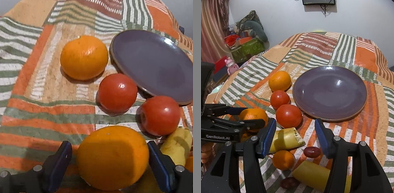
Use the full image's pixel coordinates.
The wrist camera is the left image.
Less than 5 centimeters from the camera: is that where the big orange at (112, 157) is? (Y/N)
Answer: N
Find the distance between the surface at (88, 86) and the camera.
Answer: 16.9 centimeters
Is the surface at (28, 77) farther from the camera than the surface at (122, 22), or is it the other way around?
Answer: the surface at (122, 22)
